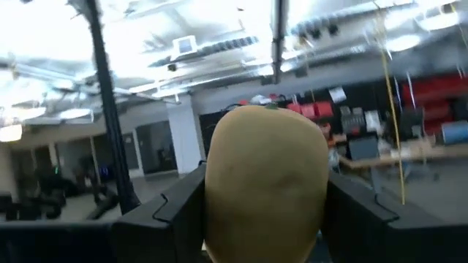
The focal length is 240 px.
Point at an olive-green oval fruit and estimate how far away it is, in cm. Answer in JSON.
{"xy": [267, 178], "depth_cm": 8.4}
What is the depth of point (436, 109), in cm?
396.2
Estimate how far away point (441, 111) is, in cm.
394.7
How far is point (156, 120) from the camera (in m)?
5.435
